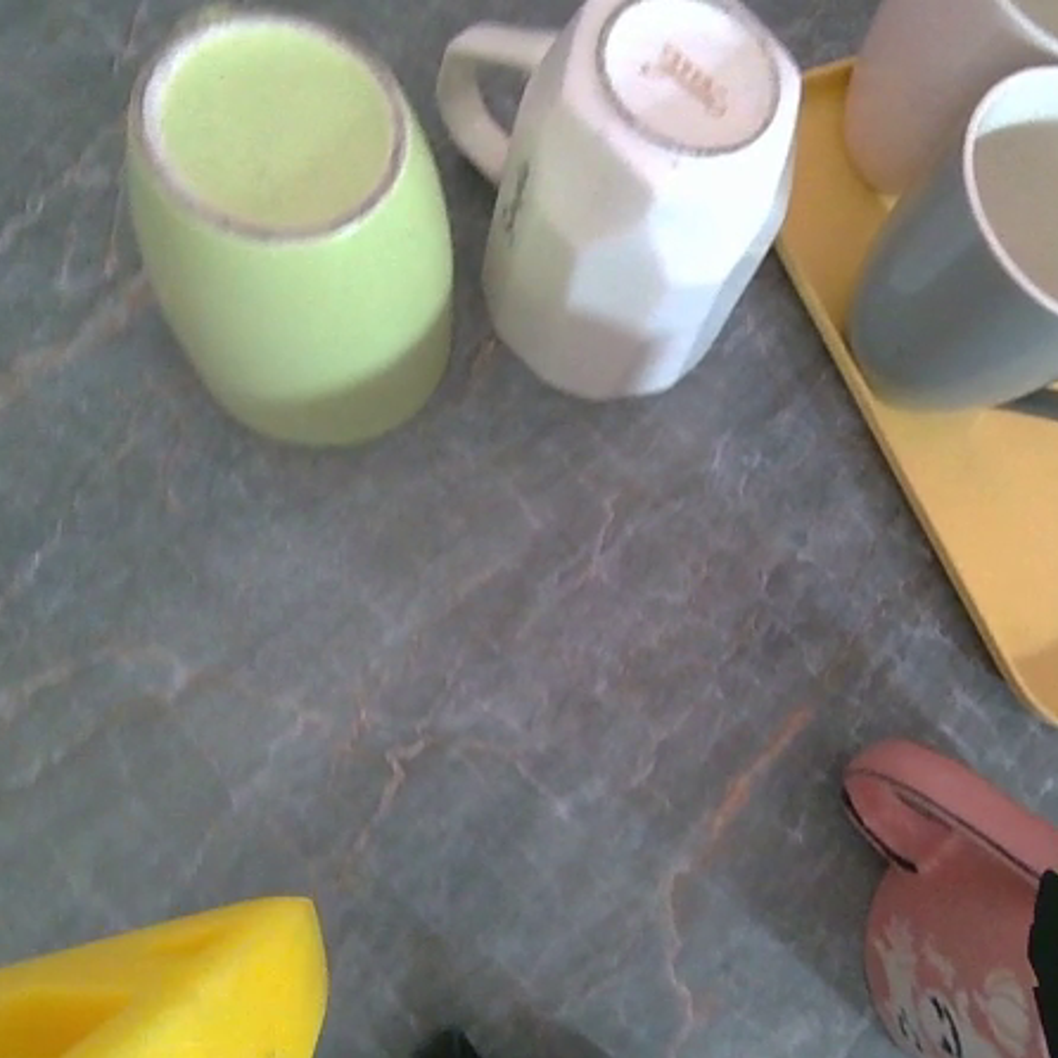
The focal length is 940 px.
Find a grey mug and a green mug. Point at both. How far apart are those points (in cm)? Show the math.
Grey mug: at (1054, 238), depth: about 28.4 cm
Green mug: at (295, 226), depth: about 20.1 cm
Gap in the image plane: about 20.2 cm
Depth gap = 28.4 - 20.1 = 8.3 cm
Distance = sqrt(gap in the image plane^2 + depth gap^2) = sqrt(20.2^2 + 8.3^2) = 21.8 cm
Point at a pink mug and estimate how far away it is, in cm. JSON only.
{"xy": [959, 928], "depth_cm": 26.1}
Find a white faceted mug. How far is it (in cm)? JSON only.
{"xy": [627, 193], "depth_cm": 22.3}
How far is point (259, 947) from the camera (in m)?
0.076
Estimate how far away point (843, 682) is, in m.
0.325
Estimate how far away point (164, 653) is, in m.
0.273
